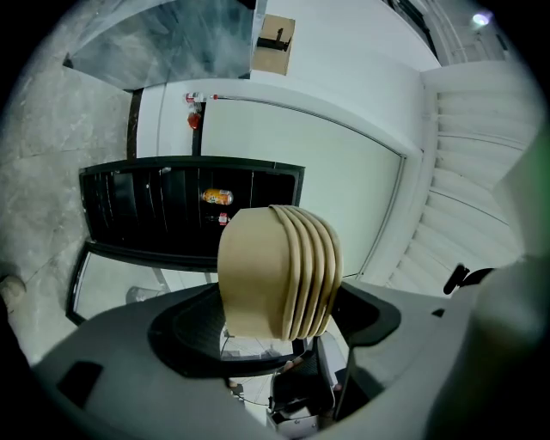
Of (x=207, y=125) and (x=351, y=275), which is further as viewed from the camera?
(x=351, y=275)

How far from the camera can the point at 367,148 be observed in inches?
41.97

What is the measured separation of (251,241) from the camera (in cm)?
6.6

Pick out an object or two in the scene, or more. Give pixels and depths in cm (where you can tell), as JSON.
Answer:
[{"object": "open mini fridge", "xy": [147, 207]}, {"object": "ribbed container", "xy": [275, 271], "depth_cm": 6.1}]

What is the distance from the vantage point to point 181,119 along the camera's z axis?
24.09 inches

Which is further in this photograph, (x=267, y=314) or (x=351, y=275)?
(x=351, y=275)

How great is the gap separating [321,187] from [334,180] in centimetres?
14.9

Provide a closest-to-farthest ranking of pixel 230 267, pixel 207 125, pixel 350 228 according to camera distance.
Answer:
pixel 230 267 < pixel 207 125 < pixel 350 228

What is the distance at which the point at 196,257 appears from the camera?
431 millimetres

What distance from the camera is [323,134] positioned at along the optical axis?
0.950 meters

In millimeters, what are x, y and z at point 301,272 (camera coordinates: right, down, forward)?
(12, 27, 60)

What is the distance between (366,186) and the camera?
4.025 feet

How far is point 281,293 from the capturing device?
61 mm

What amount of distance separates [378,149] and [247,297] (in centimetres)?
170.2

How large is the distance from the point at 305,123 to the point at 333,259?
3.795 ft

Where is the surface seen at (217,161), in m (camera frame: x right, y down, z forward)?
(-0.188, -0.178, 0.370)

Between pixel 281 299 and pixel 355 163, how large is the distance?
1.416m

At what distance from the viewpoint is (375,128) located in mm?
823
